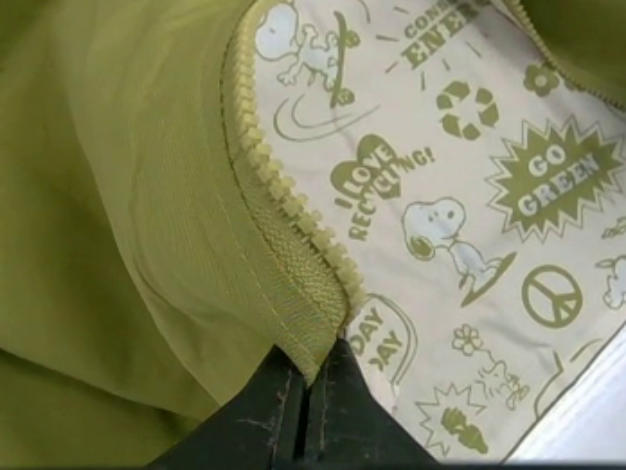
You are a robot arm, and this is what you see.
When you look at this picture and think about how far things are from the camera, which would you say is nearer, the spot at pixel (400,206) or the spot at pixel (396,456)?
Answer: The spot at pixel (396,456)
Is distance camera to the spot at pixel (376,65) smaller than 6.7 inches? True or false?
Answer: False
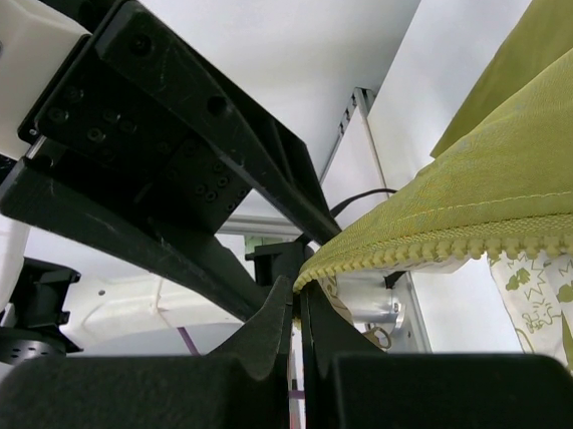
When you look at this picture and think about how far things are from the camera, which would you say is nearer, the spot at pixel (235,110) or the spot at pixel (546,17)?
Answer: The spot at pixel (235,110)
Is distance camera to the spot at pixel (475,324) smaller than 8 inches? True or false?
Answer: False
